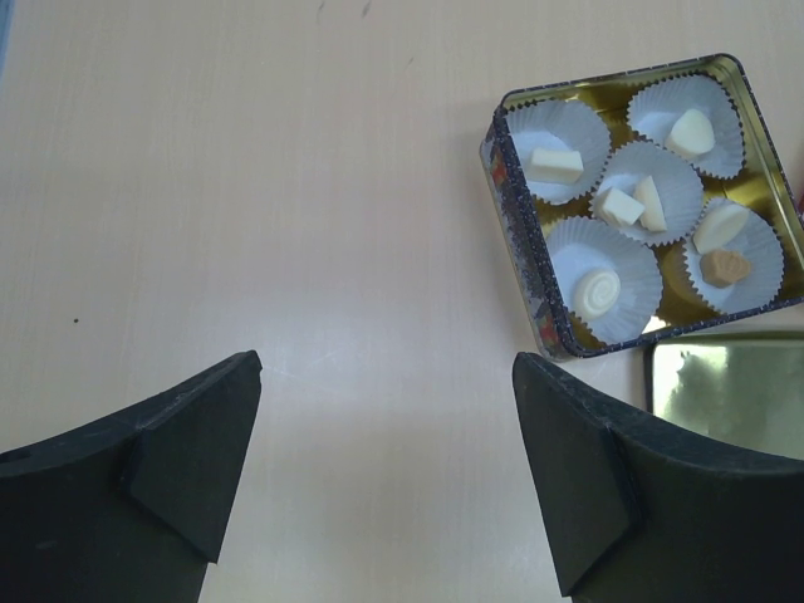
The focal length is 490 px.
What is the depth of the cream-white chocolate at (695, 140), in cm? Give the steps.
Real span ≈ 3.0 cm
Edges: (677, 122), (707, 152)
Span in pixels = √((707 − 677)² + (152 − 122)²) = 42 px
Depth = focal length × real span / span in pixels = 490 × 3.0 / 42 = 35.0 cm
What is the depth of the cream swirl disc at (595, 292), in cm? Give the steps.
Real span ≈ 2.7 cm
Edges: (581, 278), (610, 308)
Span in pixels = √((610 − 581)² + (308 − 278)²) = 42 px
Depth = focal length × real span / span in pixels = 490 × 2.7 / 42 = 31.5 cm
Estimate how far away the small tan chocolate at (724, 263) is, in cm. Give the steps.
Real span ≈ 2.5 cm
Edges: (719, 248), (731, 284)
Span in pixels = √((731 − 719)² + (284 − 248)²) = 38 px
Depth = focal length × real span / span in pixels = 490 × 2.5 / 38 = 32.2 cm
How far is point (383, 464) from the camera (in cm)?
30.8
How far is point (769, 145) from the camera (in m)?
0.314
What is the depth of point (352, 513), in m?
0.301
